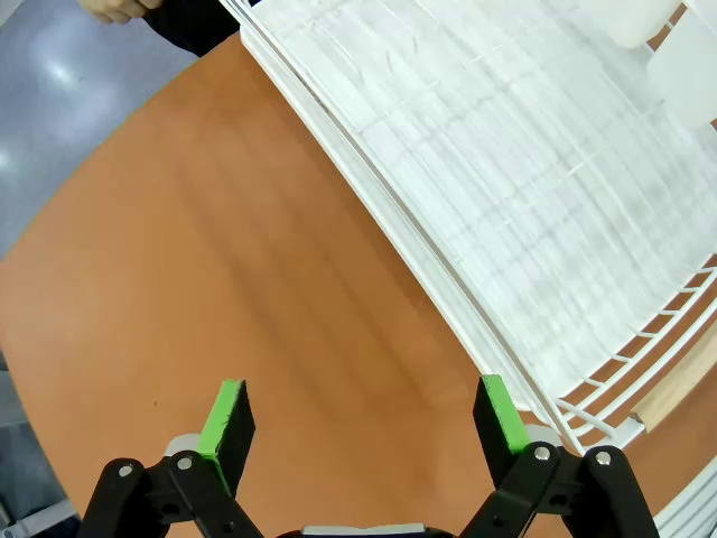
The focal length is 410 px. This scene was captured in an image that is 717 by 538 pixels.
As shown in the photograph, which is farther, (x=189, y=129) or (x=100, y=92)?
(x=100, y=92)

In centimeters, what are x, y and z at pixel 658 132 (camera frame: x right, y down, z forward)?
(26.4, -12.5, 27.3)

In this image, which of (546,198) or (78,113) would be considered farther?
(78,113)

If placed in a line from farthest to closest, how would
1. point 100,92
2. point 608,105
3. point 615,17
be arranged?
1. point 100,92
2. point 608,105
3. point 615,17

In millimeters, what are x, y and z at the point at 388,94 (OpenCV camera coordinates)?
(24, -143, 300)

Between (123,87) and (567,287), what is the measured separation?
1.638m

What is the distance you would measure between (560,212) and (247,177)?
24.5 cm

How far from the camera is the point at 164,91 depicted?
0.329 metres

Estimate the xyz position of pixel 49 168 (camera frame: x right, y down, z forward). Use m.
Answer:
(-1.276, -0.440, 1.296)

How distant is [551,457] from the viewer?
3.53 inches

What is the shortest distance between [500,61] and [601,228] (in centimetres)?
15.9

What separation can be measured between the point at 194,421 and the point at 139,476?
23.7 centimetres

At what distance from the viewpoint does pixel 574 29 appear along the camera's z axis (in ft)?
0.944

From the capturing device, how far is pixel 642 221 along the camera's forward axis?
26.9 cm

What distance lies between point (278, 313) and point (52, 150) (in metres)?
1.674

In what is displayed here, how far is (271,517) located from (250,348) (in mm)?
140

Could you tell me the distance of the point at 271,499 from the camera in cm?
28.3

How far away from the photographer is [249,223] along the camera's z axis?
0.306 meters

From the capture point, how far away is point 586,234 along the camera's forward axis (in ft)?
0.899

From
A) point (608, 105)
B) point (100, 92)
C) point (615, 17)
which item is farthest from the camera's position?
point (100, 92)

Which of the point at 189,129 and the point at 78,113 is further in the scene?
the point at 78,113

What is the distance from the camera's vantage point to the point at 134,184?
0.322m

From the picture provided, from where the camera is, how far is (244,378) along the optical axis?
0.968 feet
